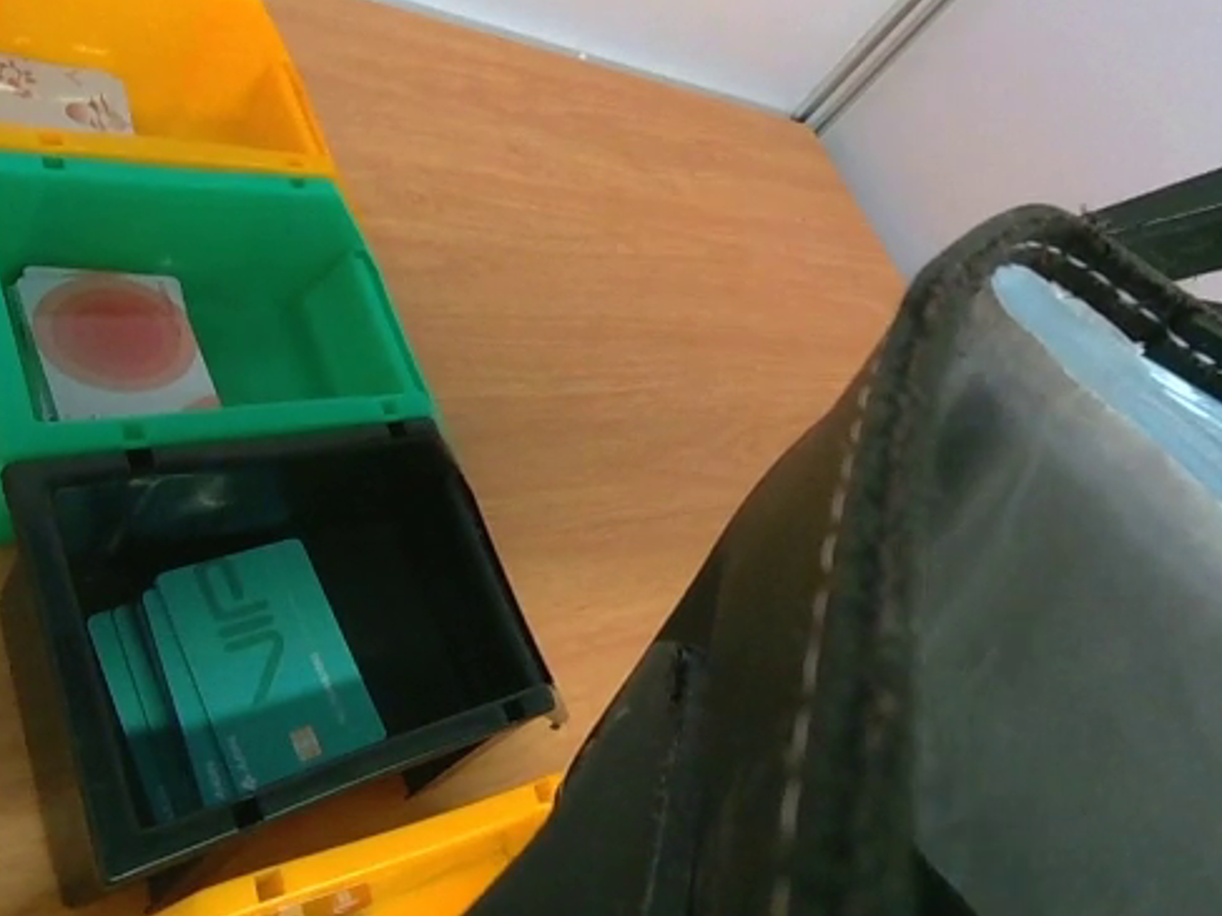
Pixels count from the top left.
### Would you mind estimating how wide the black bin at [462, 580] is? Reply in plain English.
Probably around 12 centimetres.

### Please estimate how far the red circle at [104, 342] lies from the green bin at [302, 244]. Reply in plain English.
Looks like 10 centimetres.

### Which one is more distant from the lens: the yellow bin at [174, 41] or the red circle? Reply in plain English.
The yellow bin is further.

### Where along the depth axis is the green bin at [302, 244], counting from the camera? Reply in plain English.
Approximately 43 centimetres.

